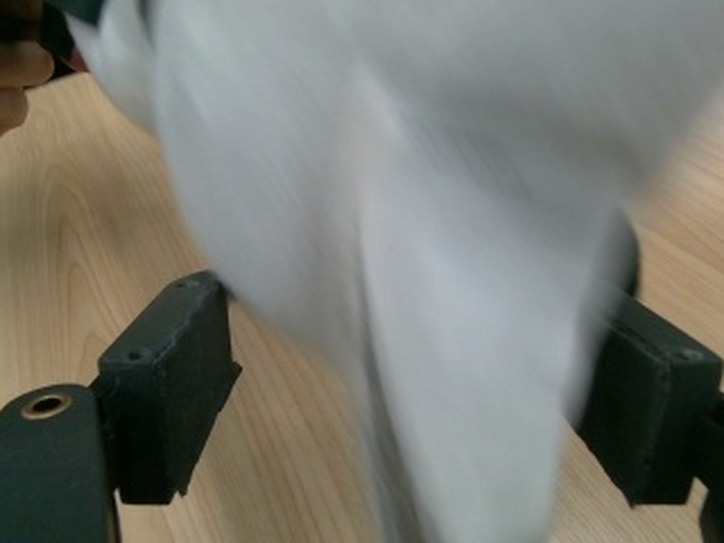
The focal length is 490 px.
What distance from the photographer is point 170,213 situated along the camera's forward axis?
298 mm

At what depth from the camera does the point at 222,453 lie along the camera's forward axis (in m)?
0.196

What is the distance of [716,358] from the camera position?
0.069 metres

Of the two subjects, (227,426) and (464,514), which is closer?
(464,514)

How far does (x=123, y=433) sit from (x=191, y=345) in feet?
0.053

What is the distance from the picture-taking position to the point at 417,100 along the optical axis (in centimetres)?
6.9

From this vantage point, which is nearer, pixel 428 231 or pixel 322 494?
pixel 428 231

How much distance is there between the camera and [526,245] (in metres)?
0.071

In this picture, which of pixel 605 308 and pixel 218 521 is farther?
pixel 218 521

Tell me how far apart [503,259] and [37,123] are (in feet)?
1.449

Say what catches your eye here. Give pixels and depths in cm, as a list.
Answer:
- plush (408, 227): 7.1 cm

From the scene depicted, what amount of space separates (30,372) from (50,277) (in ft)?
0.208

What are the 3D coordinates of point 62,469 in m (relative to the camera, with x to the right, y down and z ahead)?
(-0.033, 0.022, 0.052)

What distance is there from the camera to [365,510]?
17.8 cm

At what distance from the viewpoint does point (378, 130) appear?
0.236 feet

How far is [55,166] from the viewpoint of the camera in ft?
1.128

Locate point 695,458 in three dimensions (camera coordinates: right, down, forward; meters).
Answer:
(0.047, 0.026, 0.071)

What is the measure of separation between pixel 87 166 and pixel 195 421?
12.86 inches
